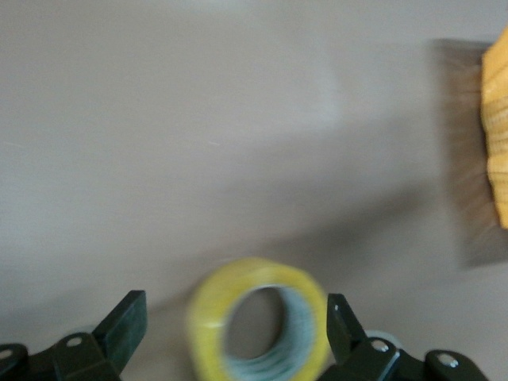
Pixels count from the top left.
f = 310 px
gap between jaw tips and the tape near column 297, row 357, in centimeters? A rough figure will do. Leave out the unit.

14

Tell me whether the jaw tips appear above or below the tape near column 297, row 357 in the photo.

above

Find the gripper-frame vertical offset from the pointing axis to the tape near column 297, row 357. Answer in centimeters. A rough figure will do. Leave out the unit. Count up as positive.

-9

